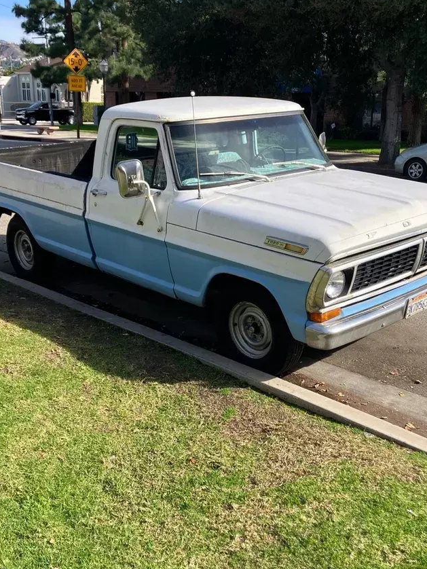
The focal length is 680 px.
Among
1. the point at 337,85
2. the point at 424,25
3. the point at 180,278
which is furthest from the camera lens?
the point at 337,85

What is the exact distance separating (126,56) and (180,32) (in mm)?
20232

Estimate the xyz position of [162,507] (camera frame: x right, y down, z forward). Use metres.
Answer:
(-0.26, 1.14, 3.44)

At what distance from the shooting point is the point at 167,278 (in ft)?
18.3

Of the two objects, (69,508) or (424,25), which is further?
(424,25)

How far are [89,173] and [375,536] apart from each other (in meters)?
5.53

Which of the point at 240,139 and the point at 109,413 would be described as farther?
the point at 240,139

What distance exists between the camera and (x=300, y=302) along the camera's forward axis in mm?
4444

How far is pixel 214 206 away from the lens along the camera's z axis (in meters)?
5.06

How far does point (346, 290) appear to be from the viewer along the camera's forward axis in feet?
14.8

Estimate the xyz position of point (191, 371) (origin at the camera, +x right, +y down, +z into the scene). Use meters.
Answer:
(-0.17, 0.64, 5.06)

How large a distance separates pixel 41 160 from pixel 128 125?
3.06 meters

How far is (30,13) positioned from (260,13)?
85.0 feet

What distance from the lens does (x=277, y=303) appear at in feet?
15.4

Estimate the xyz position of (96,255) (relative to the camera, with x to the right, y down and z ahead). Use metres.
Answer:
(-1.08, -0.26, 6.41)

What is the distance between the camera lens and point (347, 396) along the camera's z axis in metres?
4.91

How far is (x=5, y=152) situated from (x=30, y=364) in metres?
4.06

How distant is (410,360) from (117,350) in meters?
2.41

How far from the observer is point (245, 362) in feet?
16.9

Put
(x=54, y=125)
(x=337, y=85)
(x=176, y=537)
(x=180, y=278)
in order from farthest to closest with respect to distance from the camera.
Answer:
(x=54, y=125) > (x=337, y=85) > (x=180, y=278) > (x=176, y=537)

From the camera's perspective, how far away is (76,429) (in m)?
4.21

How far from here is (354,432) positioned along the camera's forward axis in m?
4.18
